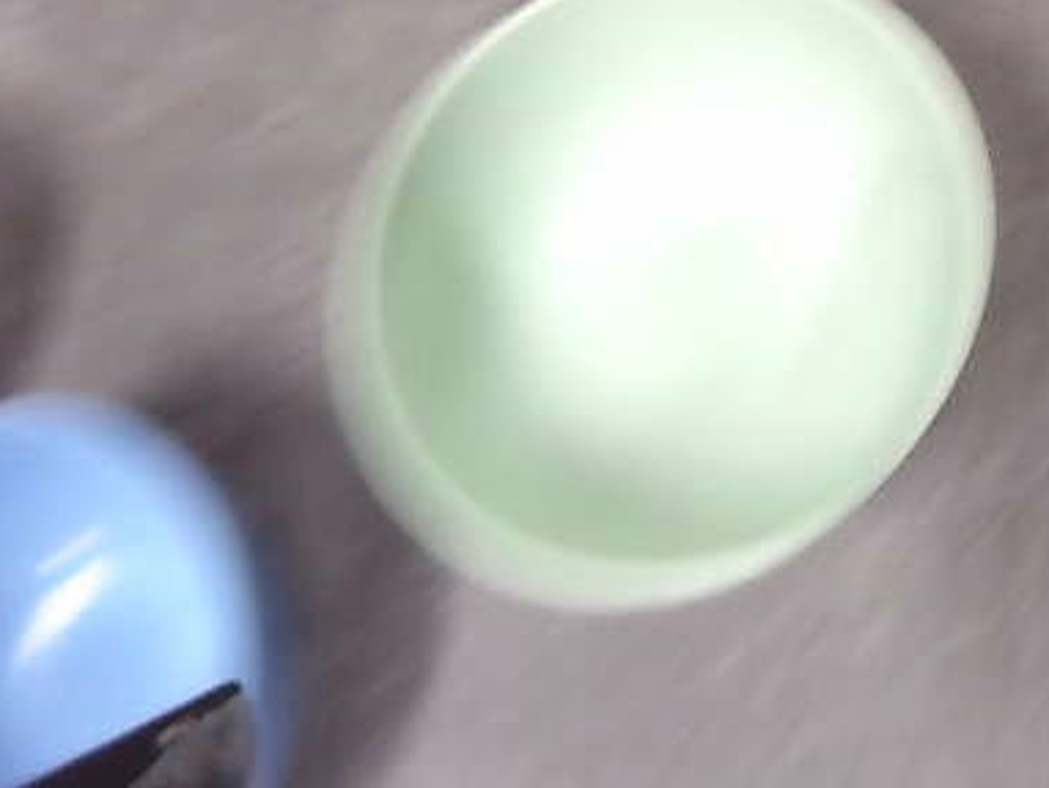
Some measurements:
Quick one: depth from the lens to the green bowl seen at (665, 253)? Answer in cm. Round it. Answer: Roughly 31 cm.
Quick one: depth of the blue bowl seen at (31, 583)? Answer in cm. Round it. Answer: Roughly 33 cm.
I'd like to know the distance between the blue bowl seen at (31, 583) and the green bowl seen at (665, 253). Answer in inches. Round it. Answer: ~7 in
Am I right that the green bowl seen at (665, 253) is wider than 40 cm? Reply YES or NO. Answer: NO
